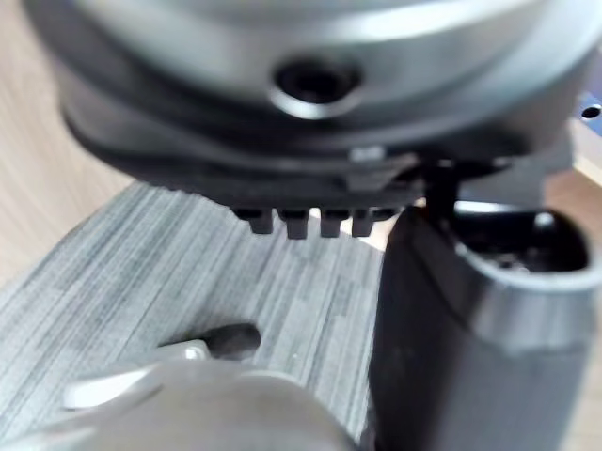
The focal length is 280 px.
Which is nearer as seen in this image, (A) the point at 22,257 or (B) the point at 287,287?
(A) the point at 22,257

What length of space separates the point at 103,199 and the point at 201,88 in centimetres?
59.1

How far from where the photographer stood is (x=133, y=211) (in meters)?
0.555

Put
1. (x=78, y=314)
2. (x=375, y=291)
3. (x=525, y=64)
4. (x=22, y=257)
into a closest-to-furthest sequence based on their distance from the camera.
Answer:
(x=525, y=64) < (x=22, y=257) < (x=78, y=314) < (x=375, y=291)

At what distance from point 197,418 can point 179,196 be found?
521 millimetres

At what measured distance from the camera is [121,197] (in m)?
0.556

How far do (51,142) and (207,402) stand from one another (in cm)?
37.5

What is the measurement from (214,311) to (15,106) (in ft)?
1.326

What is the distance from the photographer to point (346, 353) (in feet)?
2.043

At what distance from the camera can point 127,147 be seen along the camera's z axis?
0.056 m

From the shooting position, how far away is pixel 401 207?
7.1cm

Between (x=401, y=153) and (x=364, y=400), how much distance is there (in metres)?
0.664

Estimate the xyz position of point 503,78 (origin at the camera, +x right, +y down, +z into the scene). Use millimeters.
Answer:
(29, -26, 42)

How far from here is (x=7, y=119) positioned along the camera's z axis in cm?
27.8

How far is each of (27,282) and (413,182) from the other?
0.645 meters

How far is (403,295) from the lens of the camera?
0.055m

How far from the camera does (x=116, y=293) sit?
1.649ft

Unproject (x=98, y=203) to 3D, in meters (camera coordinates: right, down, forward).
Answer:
(-0.386, -0.075, 0.501)

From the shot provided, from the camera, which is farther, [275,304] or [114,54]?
[275,304]

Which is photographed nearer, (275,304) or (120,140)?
(120,140)

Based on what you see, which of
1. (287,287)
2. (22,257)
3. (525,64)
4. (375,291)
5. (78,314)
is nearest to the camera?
(525,64)

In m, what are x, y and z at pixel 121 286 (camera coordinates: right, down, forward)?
(-0.348, 0.075, 0.510)

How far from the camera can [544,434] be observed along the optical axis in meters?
0.044
